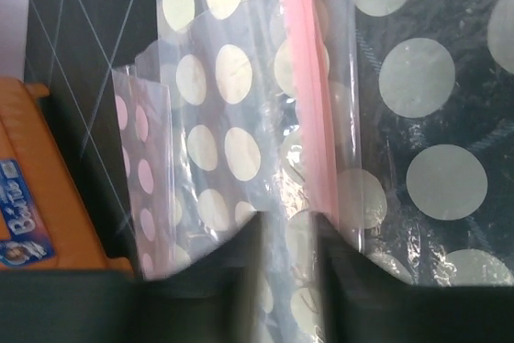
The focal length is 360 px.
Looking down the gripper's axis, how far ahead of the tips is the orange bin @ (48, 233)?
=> around 10.2 centimetres
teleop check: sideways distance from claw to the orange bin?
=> 24.3 centimetres to the left
